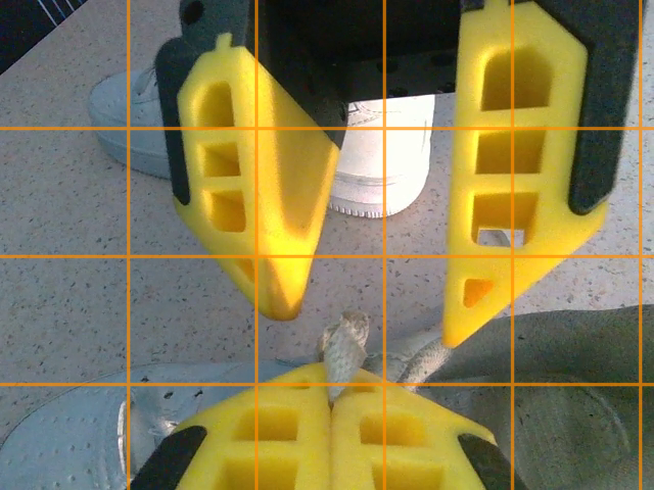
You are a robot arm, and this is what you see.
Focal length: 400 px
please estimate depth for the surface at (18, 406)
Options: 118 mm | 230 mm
230 mm
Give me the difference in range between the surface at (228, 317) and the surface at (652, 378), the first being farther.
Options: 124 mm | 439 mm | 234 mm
124 mm
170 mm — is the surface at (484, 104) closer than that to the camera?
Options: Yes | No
Yes
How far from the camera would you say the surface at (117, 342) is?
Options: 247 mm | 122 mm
247 mm
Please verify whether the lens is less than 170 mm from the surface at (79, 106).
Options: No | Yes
No
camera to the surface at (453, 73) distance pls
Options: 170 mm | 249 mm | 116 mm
116 mm
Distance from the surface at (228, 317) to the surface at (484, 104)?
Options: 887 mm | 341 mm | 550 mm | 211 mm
211 mm
